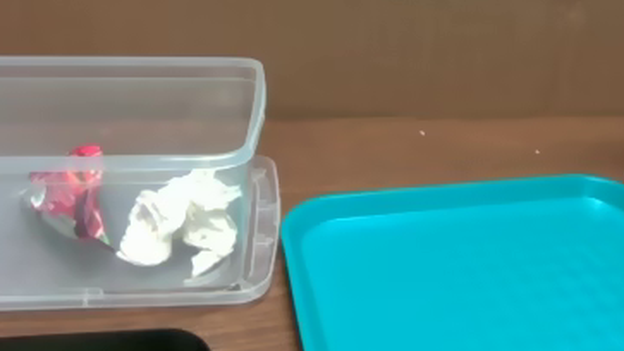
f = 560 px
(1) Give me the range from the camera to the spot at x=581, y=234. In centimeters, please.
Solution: 41.8 cm
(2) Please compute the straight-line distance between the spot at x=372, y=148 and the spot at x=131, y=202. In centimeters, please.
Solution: 28.5 cm
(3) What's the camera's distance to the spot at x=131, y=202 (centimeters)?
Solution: 32.0 cm
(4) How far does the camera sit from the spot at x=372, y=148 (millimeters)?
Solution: 550 mm
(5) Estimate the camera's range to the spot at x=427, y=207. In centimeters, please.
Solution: 44.5 cm
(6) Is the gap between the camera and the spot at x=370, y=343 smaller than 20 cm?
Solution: no
